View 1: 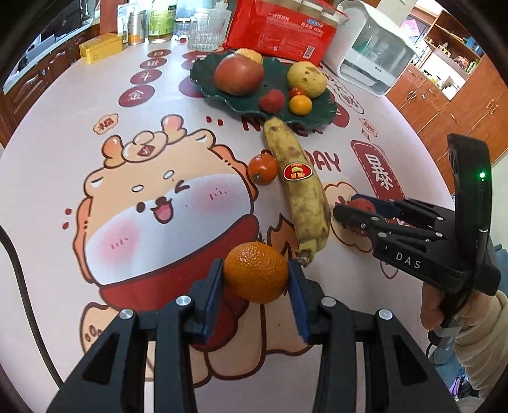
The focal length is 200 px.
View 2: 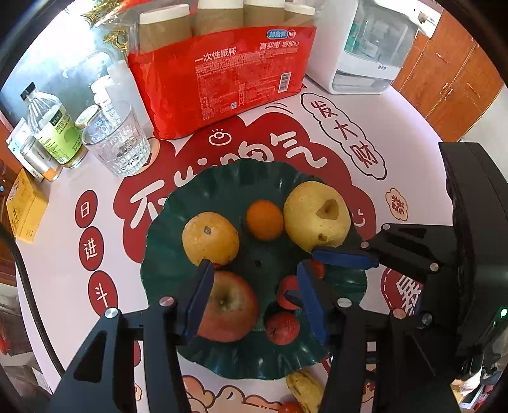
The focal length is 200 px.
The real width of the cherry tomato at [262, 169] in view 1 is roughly 3.0cm.
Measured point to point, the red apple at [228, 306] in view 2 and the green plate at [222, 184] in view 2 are 13.1cm apart.
